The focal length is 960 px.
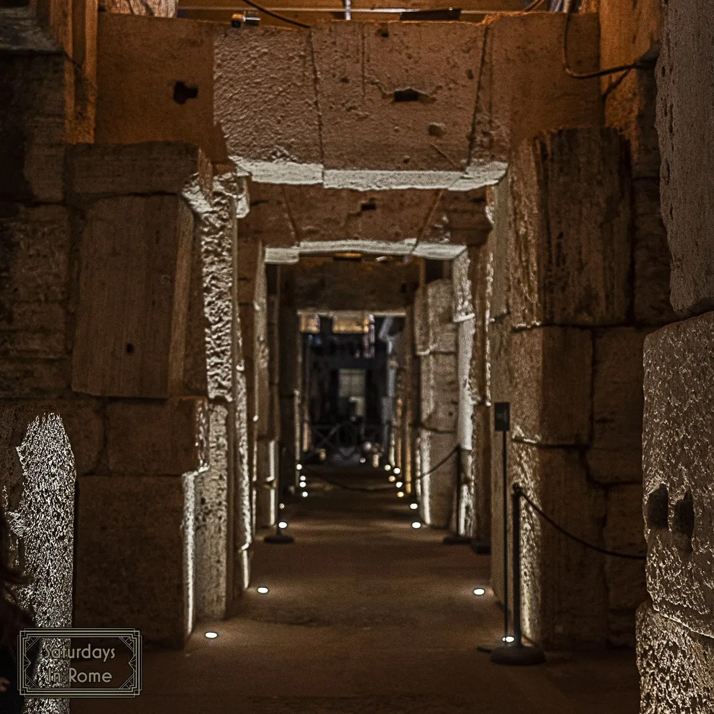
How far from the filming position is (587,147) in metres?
5.32

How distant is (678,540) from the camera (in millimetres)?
2475

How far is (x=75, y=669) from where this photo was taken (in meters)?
4.49

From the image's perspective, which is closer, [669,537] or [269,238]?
[669,537]

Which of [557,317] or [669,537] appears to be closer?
[669,537]

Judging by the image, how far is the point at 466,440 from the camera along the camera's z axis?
973cm

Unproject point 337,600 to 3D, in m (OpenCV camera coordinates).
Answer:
(-0.14, 1.71, 6.77)

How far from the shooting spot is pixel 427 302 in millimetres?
10992

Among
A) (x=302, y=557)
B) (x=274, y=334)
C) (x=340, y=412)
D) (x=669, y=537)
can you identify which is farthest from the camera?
(x=340, y=412)

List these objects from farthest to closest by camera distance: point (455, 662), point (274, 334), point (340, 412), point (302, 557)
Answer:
1. point (340, 412)
2. point (274, 334)
3. point (302, 557)
4. point (455, 662)

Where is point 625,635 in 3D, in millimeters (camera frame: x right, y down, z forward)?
(1486, 1538, 5316)

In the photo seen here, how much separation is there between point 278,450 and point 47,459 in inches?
335

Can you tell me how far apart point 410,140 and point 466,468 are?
469 centimetres

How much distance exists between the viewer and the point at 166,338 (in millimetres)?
5074

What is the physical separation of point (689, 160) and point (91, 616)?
4.03 meters

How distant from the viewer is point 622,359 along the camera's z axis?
5.29 meters

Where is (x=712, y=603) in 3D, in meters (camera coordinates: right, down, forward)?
(0.83, 0.57, 2.24)

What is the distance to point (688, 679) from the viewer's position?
2.41 meters

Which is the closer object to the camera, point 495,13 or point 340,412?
point 495,13

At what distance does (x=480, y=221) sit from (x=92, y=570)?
5178 mm

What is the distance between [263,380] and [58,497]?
7102 millimetres

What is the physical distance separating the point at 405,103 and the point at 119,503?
2.82m

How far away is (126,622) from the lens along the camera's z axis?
5.23 meters
